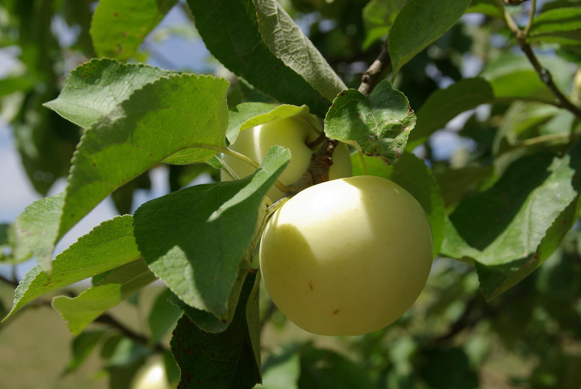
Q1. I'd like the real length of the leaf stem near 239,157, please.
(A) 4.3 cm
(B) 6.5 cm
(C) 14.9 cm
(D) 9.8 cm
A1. (A) 4.3 cm

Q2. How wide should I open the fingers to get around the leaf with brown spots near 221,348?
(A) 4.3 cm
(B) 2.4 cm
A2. (A) 4.3 cm

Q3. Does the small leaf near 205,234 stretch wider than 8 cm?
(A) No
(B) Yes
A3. (A) No

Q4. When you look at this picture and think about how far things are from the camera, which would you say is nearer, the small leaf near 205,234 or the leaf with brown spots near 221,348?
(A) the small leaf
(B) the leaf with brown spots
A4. (A) the small leaf

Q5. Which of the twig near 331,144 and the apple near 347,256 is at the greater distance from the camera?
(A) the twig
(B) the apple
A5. (A) the twig

